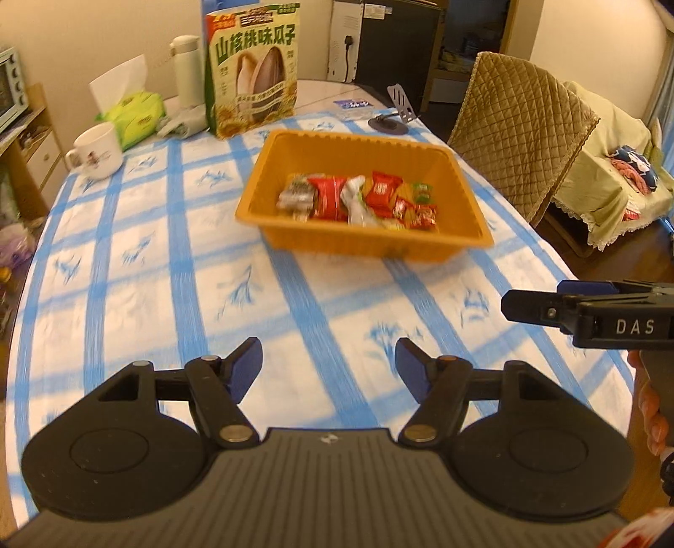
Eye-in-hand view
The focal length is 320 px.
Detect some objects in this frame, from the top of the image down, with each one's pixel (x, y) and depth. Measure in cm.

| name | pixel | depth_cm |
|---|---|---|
| black refrigerator | [398, 37] | 83.0 |
| white thermos bottle | [185, 54] | 53.7 |
| sunflower seed bag | [251, 69] | 46.6 |
| green tissue pack | [137, 116] | 49.4 |
| quilted beige chair | [517, 125] | 73.0 |
| white mug | [98, 149] | 39.8 |
| red snack packet | [384, 186] | 40.0 |
| red snack packet | [401, 205] | 39.7 |
| red snack packet | [328, 207] | 37.7 |
| red snack packet | [381, 213] | 39.8 |
| red snack packet | [425, 219] | 38.3 |
| orange plastic bin | [461, 224] | 35.7 |

